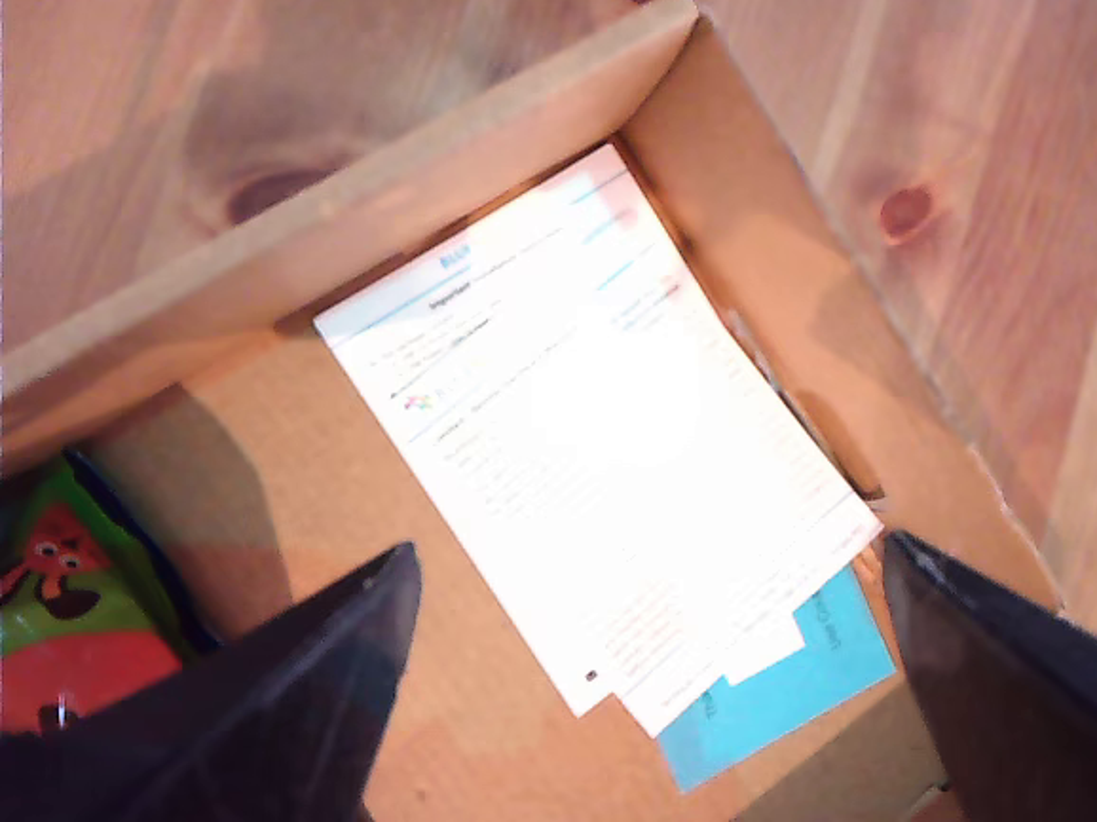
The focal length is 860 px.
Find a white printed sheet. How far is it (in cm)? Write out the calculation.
Location: (608, 464)
Endpoints: (465, 231), (759, 667)
Size in the image = sqrt((759 - 465)^2 + (667 - 231)^2) = 526 px
Real size: about 12.1 cm
Depth = focal length * real size / size in the image = 860 * 12.1 / 526 = 19.8 cm
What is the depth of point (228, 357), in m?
0.177
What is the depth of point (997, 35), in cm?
21.1
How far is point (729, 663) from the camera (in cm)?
20.2
